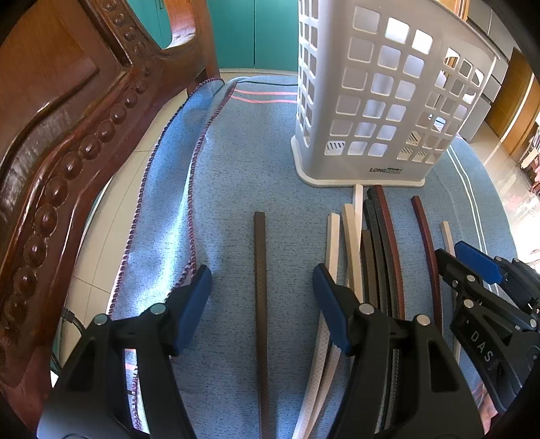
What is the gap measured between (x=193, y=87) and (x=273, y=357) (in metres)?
0.218

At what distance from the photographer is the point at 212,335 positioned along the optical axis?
9.8cm

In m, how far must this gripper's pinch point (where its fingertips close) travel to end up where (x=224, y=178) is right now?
0.070

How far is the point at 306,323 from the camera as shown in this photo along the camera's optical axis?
104 mm

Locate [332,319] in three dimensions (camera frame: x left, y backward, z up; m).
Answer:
(-0.032, -0.081, -0.044)

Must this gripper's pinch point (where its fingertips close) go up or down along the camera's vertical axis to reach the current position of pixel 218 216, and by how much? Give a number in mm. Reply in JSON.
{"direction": "up", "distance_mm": 36}

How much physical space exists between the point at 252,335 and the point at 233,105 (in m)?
0.196

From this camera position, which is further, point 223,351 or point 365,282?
point 365,282

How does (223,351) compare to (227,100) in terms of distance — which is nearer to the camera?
(223,351)

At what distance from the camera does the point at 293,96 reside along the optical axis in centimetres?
20.7

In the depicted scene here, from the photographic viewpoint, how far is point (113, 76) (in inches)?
2.79

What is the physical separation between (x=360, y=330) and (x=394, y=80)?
0.123 m

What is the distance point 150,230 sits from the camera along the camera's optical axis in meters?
0.123

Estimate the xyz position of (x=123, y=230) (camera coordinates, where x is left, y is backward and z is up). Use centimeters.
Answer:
(49.9, -63.3, -4.2)

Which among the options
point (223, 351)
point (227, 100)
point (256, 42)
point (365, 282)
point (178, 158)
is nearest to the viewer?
point (223, 351)

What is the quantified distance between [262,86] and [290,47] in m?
1.240

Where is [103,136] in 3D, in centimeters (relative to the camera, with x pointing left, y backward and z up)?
(7.9, -7.6, 4.1)

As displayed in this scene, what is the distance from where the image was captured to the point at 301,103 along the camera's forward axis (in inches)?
5.33

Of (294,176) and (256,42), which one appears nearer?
(294,176)

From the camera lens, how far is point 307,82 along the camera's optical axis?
0.106m

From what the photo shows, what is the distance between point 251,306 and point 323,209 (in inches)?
3.24

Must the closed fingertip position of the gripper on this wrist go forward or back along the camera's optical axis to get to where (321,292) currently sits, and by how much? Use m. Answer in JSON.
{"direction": "back", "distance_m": 0.032}

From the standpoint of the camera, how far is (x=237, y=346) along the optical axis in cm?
9.6

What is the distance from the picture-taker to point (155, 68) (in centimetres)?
9.7

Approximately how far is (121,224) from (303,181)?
739 millimetres

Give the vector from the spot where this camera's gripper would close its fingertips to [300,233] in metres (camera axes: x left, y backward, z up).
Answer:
(-0.026, -0.002, 0.026)

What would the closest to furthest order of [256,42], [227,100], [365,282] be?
[365,282] → [227,100] → [256,42]
